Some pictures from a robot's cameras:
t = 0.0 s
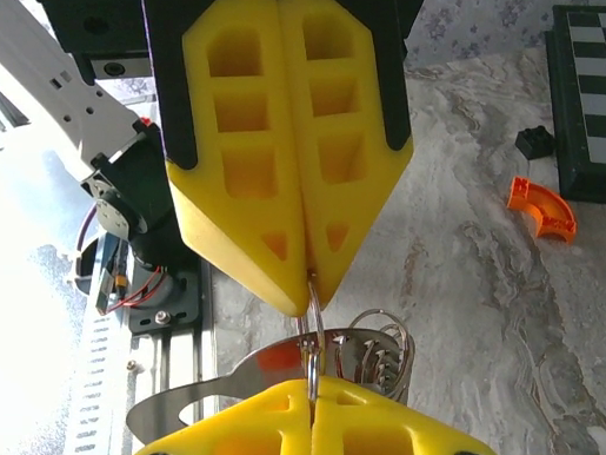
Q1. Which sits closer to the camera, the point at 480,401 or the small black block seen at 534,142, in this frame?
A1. the point at 480,401

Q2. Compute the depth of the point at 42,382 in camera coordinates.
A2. 42.3 centimeters

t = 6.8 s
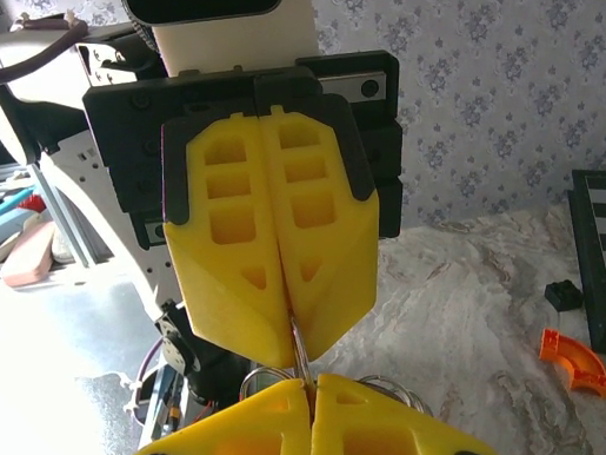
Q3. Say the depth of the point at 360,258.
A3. 10.5 centimeters

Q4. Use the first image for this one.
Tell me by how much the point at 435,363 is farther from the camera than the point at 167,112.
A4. 30.8 centimeters

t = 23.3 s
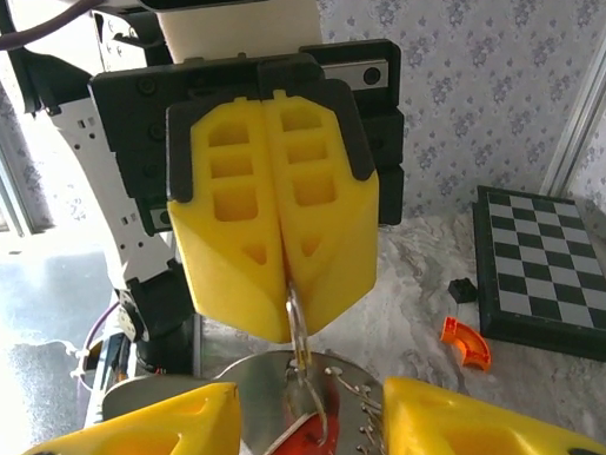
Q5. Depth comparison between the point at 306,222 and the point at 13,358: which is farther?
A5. the point at 13,358

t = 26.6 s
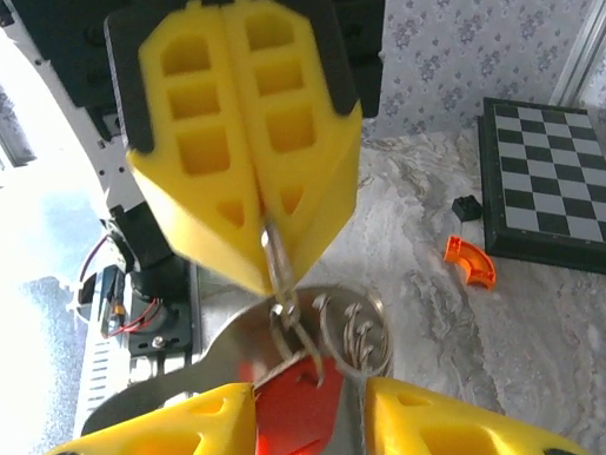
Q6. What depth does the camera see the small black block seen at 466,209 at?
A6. 66.4 centimeters

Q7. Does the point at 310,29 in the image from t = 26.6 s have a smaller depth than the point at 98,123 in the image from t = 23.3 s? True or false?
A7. true

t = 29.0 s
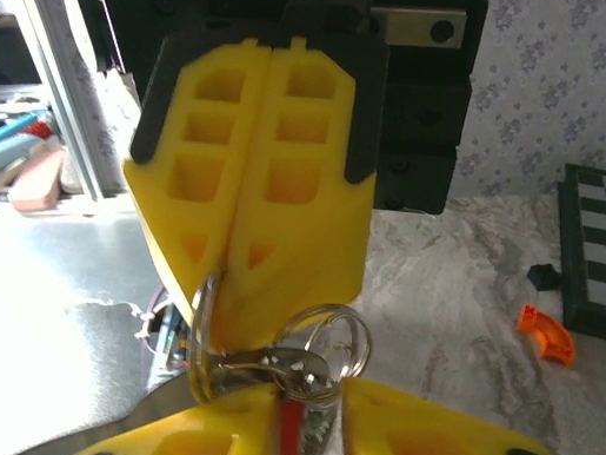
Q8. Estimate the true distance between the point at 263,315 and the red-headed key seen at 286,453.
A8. 3.1 centimeters

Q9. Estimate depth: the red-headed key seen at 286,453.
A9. 9.3 centimeters

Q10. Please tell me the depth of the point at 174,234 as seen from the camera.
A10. 8.5 centimeters

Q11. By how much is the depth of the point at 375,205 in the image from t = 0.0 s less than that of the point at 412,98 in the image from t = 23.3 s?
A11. 69.8 centimeters

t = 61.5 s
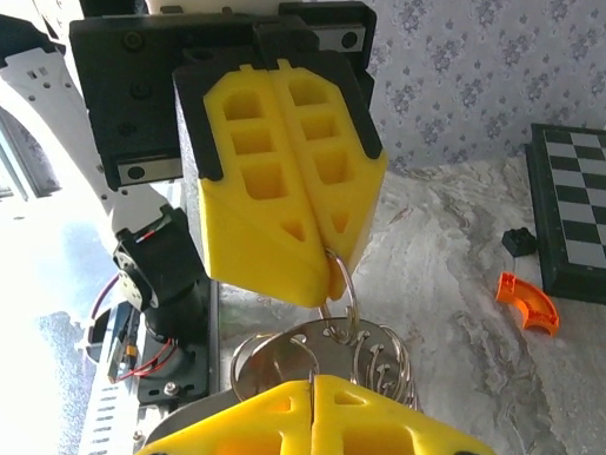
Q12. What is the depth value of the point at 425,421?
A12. 7.2 centimeters

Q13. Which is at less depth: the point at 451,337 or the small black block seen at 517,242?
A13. the point at 451,337

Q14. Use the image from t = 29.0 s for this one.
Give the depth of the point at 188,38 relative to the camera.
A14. 10.7 centimeters

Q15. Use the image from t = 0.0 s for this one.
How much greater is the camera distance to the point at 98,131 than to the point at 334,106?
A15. 27.6 centimeters

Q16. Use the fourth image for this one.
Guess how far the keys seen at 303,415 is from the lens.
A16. 10.4 centimeters

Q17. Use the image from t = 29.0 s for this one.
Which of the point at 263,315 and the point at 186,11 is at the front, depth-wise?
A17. the point at 263,315

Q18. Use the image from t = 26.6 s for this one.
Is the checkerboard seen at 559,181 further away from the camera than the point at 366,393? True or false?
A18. true

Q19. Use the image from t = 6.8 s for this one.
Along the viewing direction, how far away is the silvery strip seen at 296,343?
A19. 9.4 centimeters

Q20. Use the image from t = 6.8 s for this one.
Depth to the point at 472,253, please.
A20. 67.9 centimeters

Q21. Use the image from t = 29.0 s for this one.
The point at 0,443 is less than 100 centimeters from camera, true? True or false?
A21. true

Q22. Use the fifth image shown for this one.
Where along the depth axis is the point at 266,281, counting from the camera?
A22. 8.0 centimeters

